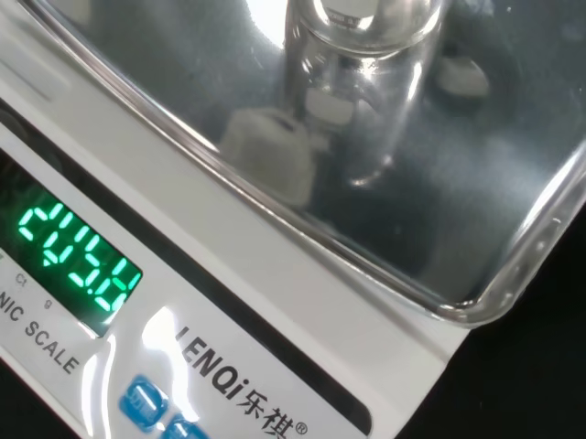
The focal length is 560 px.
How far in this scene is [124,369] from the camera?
0.165m

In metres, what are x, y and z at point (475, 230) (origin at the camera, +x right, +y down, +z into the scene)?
(0.046, 0.002, 0.145)

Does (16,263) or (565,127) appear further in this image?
(16,263)

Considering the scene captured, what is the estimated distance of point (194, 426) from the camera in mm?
158

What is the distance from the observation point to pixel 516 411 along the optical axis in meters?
0.203

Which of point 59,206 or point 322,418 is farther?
point 59,206

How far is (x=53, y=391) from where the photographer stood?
171 mm

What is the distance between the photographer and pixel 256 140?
0.514ft

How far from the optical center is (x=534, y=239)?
0.141 m

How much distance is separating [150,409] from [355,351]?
2.45 inches

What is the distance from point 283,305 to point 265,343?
0.011 meters

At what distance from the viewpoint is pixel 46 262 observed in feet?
0.569

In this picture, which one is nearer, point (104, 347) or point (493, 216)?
point (493, 216)

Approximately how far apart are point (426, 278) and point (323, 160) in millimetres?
43

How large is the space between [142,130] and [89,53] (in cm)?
2.5

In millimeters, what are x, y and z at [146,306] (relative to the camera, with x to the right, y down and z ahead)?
(-43, 25, 163)

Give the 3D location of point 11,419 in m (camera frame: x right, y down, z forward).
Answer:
(-0.099, 0.070, 0.197)

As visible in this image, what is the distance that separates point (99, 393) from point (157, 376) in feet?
0.066

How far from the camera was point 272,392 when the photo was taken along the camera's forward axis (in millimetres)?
152

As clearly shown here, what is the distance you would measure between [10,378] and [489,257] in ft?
0.534

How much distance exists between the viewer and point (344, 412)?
14.7 cm
